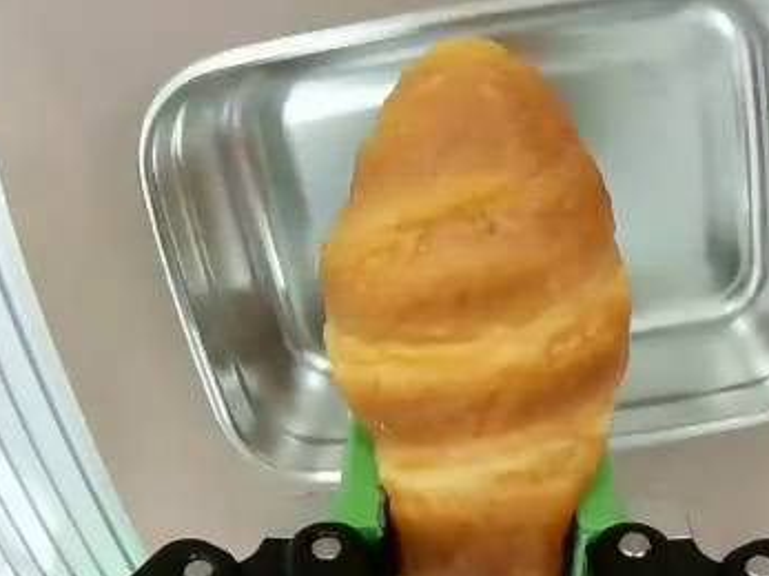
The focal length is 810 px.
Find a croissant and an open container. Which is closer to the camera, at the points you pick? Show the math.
Croissant: pixel (475, 322), depth ≈ 10.6 cm
Open container: pixel (736, 120), depth ≈ 24.2 cm
Compare the depths: 10.6 < 24.2
Closer: croissant
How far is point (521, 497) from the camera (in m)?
0.11
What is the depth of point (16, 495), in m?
0.49
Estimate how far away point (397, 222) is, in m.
0.11
